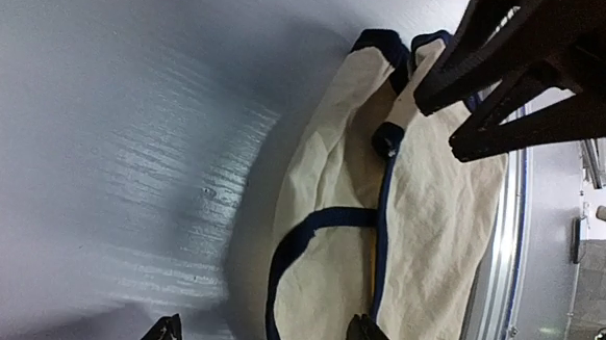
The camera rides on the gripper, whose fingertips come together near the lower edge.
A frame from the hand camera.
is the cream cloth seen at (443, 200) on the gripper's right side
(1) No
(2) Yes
2

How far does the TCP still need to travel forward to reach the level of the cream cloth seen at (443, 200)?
3 inches

